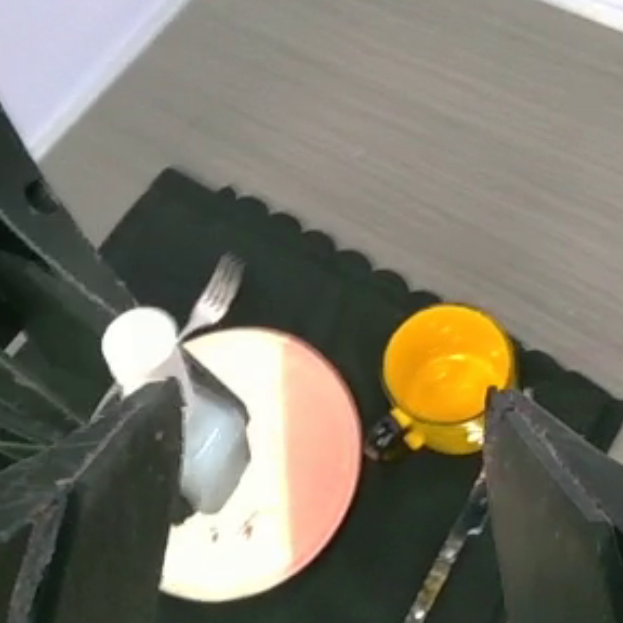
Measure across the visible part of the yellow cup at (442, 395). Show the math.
True span ~ 10.4 cm
Opposite edges: (431, 449), (463, 305)
Span in pixels = sqrt((463 - 431)**2 + (449 - 305)**2) = 148 px
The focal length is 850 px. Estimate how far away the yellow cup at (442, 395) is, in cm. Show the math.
Depth = focal length * true span / span in pixels = 850 * 10.4 / 148 = 59.7 cm
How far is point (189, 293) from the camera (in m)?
0.733
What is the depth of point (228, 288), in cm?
72.4
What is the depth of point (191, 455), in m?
0.205
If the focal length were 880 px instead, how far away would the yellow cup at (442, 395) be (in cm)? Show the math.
Depth = focal length * true span / span in pixels = 880 * 10.4 / 148 = 61.8 cm
